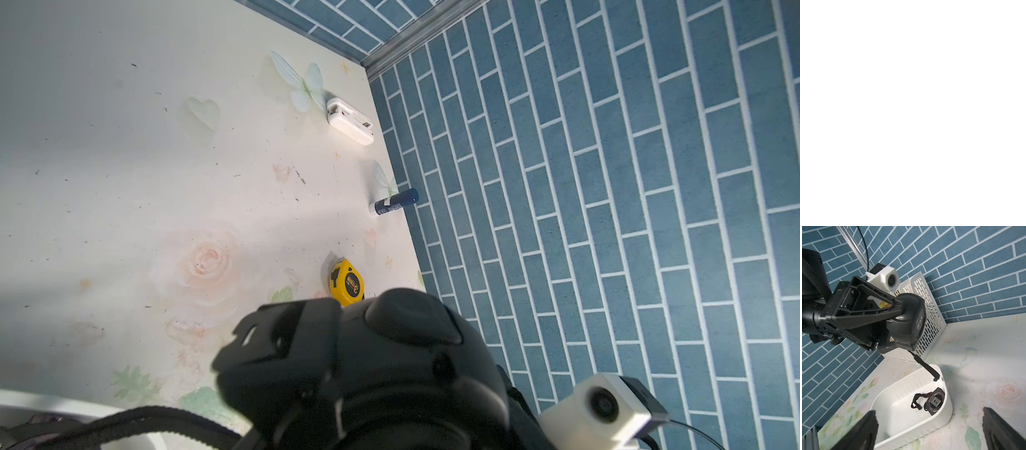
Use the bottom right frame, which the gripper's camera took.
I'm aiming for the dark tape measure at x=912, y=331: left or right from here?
left
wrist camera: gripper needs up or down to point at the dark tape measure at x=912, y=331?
up
